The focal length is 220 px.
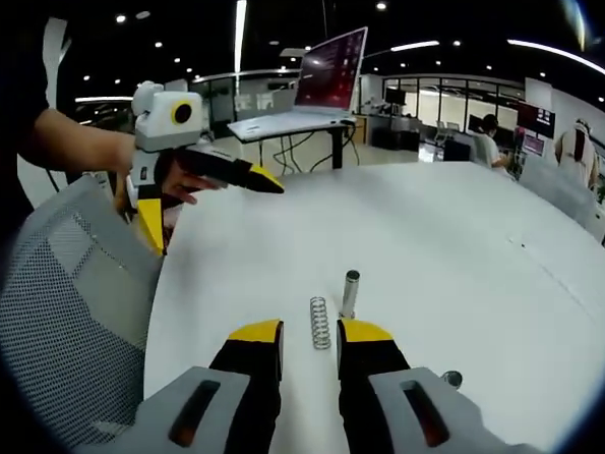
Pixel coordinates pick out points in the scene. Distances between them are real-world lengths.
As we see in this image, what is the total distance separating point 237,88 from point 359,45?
5527 mm

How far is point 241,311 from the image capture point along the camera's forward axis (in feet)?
0.663

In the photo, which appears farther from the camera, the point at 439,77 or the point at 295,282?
the point at 439,77

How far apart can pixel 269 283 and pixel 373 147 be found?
197.19 inches

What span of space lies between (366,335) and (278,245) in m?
0.225

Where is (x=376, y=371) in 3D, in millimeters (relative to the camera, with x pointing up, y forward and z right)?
(-52, 62, 27)

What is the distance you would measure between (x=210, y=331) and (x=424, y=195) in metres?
0.483

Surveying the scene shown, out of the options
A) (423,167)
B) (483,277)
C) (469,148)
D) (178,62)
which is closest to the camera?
(483,277)

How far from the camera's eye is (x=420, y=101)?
14.834 ft

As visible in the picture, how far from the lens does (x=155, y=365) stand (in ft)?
0.442

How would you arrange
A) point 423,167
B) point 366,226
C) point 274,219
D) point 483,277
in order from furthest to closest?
point 423,167 → point 274,219 → point 366,226 → point 483,277

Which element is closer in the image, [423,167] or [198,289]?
[198,289]

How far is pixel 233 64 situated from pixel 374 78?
381.5cm

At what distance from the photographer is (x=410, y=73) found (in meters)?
4.275

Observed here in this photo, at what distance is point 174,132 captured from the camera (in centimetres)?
18.1

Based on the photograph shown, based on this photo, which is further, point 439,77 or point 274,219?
point 439,77

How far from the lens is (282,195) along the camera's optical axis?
0.448m

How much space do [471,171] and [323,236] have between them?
778 mm

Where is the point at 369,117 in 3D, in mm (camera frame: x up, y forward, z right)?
(2486, 4308, 1527)

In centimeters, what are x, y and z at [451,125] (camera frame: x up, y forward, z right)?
(255.6, 405.3, 377.9)

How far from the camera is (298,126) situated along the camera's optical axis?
39.5 cm

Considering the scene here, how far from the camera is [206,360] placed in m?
0.151

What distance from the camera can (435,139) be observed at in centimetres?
435.6
